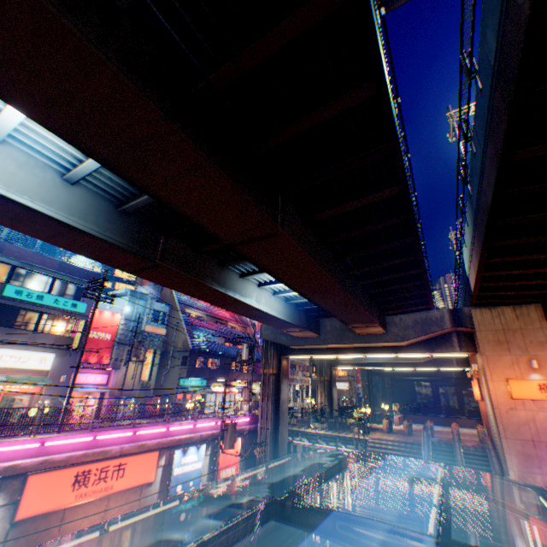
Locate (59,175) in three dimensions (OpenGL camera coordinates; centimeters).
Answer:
(-638, 292, -815)

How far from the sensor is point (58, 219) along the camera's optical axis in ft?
26.1

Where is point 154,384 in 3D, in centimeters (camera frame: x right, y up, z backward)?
(-1355, -1258, -3109)

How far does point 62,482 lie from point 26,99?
51.9 feet

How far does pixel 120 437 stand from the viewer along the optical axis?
15.4 m

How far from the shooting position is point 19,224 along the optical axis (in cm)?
831

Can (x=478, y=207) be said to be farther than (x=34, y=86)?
Yes

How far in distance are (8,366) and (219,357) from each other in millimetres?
22572

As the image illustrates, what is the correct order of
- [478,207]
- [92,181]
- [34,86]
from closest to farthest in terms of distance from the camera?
[34,86] < [92,181] < [478,207]

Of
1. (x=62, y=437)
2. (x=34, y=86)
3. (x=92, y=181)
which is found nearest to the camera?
(x=34, y=86)

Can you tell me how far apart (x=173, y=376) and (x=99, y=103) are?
32989 millimetres

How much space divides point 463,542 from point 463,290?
1878 centimetres

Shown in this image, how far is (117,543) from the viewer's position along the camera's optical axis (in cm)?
1418

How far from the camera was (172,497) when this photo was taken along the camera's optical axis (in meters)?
7.85

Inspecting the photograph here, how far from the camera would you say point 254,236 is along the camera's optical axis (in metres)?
8.38

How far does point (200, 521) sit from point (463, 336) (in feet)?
73.4

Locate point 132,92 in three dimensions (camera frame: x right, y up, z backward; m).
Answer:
(-2.25, 2.87, -4.34)

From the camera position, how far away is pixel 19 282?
21391mm

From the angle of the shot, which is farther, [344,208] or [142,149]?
[344,208]

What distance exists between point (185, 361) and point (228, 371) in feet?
22.8

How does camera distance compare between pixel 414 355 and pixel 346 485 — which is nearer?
pixel 346 485

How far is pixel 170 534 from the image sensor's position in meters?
16.0

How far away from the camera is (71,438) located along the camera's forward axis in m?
13.5
